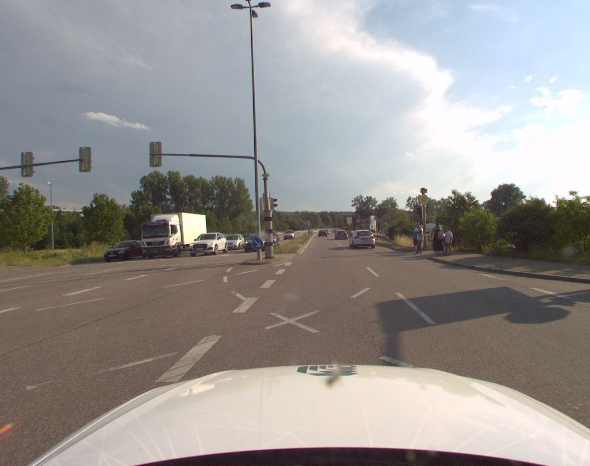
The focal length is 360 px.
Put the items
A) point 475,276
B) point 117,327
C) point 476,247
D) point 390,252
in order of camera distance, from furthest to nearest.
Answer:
point 390,252 > point 476,247 > point 475,276 > point 117,327

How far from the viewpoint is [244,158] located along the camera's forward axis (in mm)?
19236

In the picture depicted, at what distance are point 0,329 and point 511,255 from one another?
660 inches

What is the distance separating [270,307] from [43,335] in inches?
141

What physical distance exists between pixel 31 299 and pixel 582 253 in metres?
17.5

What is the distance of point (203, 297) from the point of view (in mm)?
8549

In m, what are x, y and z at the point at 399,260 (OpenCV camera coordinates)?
(5.12, 1.30, 17.28)

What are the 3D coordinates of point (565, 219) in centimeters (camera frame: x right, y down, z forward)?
(1095, -54, 1382)

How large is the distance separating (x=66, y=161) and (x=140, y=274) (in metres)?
9.60

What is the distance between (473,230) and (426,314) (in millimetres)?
16091

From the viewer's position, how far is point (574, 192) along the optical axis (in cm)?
1366

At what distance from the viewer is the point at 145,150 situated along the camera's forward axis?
1898cm

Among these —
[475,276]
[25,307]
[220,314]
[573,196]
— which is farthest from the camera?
[573,196]

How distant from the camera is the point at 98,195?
193ft

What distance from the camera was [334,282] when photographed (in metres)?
10.5

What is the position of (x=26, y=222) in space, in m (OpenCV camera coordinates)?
(-29.75, -1.19, 42.89)

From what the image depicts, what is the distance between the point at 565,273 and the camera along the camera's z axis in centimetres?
1008

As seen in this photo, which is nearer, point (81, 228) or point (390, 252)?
point (390, 252)

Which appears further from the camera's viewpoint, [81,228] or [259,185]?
[81,228]

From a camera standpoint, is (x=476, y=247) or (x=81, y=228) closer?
(x=476, y=247)

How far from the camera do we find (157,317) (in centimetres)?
673

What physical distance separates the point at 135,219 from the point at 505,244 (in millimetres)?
68357

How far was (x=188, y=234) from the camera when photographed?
3064 centimetres
